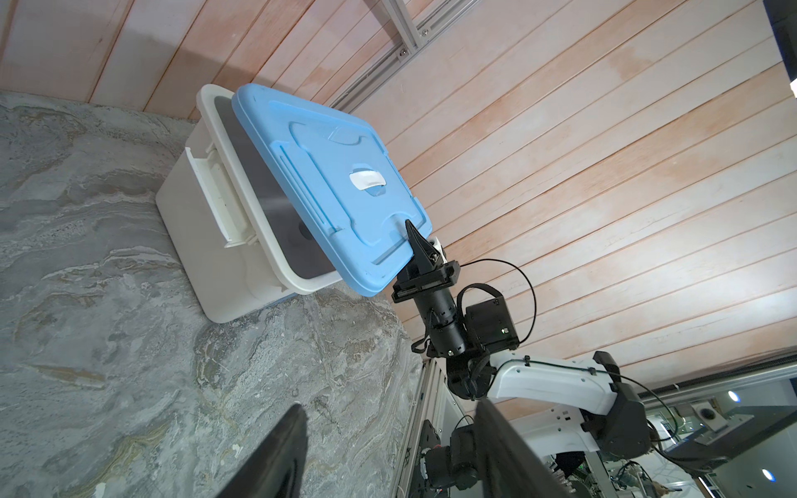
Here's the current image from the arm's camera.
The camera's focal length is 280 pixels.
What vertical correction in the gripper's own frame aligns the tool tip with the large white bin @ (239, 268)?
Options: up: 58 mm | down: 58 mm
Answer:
down: 58 mm
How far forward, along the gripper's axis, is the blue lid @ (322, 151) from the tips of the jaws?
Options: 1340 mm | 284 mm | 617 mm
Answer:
284 mm
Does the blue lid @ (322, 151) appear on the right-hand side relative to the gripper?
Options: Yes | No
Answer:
No
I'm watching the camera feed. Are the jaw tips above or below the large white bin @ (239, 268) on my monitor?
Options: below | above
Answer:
below
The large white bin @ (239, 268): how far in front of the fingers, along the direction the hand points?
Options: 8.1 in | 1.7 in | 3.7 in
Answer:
8.1 in
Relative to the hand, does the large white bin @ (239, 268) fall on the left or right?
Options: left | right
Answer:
left
